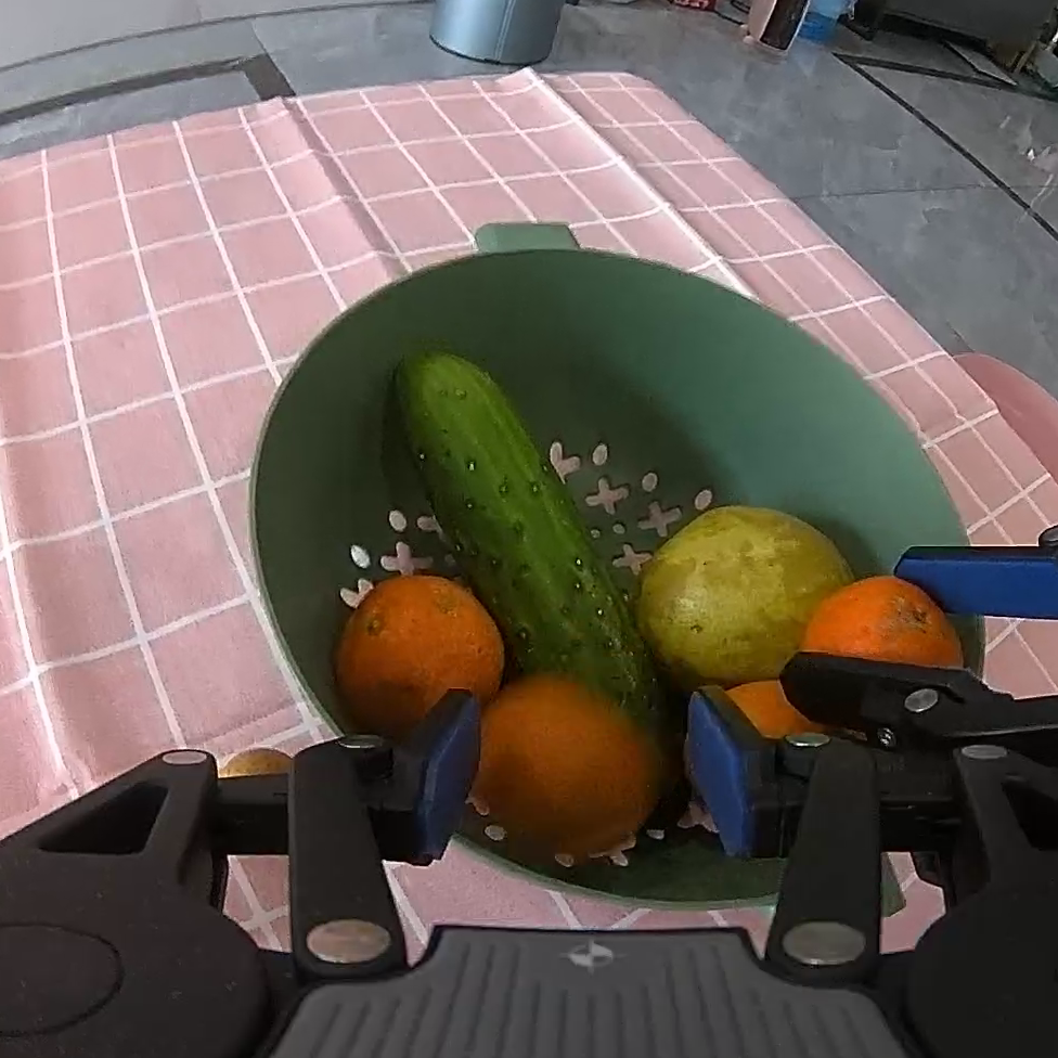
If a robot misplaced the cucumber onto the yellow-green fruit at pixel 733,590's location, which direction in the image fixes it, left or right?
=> left
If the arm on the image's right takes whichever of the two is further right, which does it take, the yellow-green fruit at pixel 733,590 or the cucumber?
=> the yellow-green fruit
